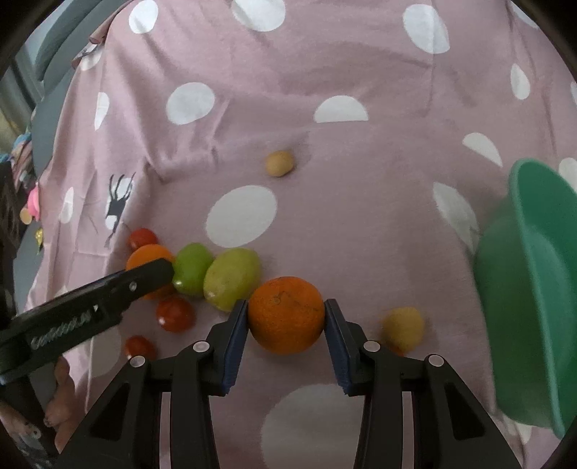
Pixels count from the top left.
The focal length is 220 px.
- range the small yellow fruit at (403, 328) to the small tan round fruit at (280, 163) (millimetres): 173
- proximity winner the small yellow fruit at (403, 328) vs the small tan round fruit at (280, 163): small yellow fruit
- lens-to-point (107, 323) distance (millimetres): 68
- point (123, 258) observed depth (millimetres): 173
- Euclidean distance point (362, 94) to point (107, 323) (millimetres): 319
